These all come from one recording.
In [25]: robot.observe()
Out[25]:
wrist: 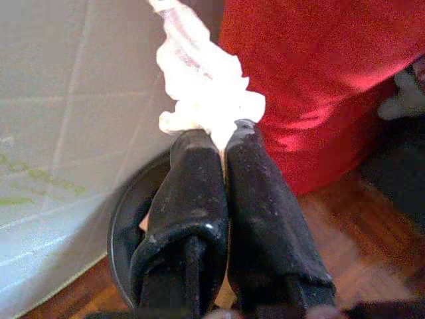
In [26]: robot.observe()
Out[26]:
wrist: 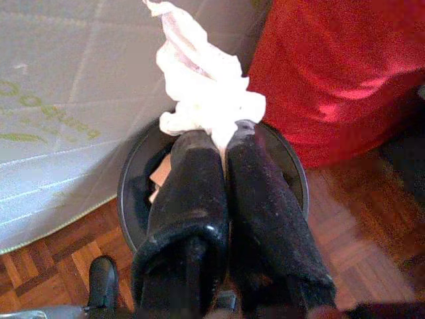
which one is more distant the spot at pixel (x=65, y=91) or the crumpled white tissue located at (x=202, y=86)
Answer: spot at pixel (x=65, y=91)
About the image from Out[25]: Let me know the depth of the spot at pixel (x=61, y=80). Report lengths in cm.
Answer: 23.2
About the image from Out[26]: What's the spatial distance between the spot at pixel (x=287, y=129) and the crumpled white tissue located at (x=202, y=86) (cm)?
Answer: 30.2
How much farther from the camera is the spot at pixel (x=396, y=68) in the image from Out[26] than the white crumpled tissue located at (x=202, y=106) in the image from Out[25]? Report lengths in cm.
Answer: 10.7
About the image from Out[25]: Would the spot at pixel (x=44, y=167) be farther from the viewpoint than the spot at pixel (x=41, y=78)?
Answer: Yes
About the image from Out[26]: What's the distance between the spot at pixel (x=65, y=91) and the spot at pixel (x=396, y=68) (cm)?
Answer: 28.3
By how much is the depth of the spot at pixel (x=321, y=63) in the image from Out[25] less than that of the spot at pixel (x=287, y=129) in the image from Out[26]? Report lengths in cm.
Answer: 19.2
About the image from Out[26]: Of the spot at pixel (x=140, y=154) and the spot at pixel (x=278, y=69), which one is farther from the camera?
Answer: spot at pixel (x=140, y=154)
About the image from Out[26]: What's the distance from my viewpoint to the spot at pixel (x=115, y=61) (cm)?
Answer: 25.4
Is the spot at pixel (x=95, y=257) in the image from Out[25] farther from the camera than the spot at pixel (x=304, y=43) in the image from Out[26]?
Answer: Yes
